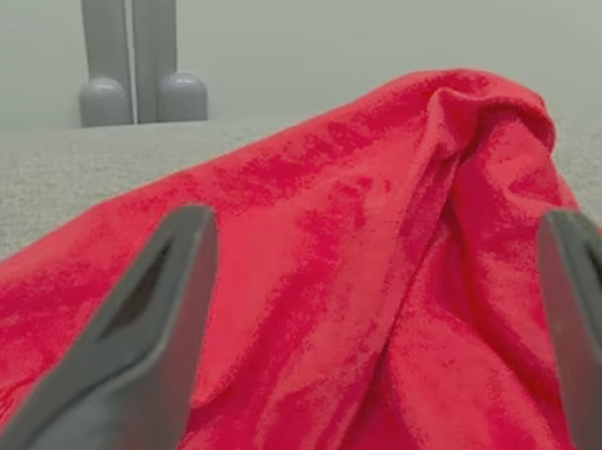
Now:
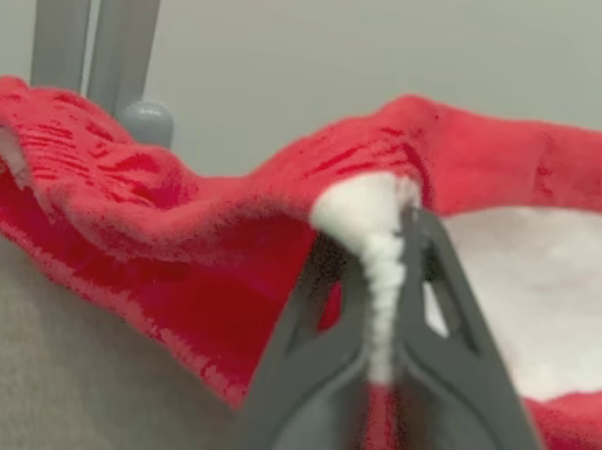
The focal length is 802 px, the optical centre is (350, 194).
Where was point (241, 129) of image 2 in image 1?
[263, 84]
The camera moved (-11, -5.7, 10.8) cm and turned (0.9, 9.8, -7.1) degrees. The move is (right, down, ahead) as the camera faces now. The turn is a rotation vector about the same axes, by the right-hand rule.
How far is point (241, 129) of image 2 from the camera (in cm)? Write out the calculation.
Same point in image 1: (263, 84)
Lens distortion: small
Without the rotation = (263, 84) rotated by (-0.9, -9.8, 7.1) degrees = (135, 75)
Parallax in x = 135 - 241 = -106 px
Pixels from centre = 135 - 350 = -215 px
Depth = (focal length * move right - pixels from centre * move ahead) / parallax = (802 * (-11) - (-215) * 10.8) / (-106) = (-8822 - (-2322)) / (-106) = -6500 / (-106) = 61.3 cm
